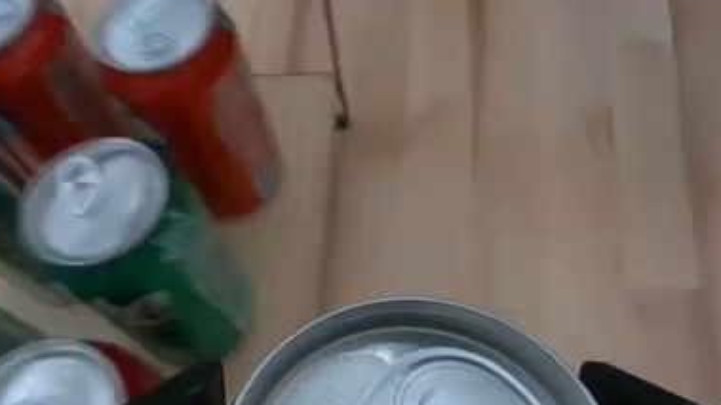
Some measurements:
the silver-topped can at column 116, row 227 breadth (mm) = 57
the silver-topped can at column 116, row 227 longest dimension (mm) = 113
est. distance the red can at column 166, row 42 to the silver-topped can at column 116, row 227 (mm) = 86
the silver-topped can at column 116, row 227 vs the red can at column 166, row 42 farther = red can
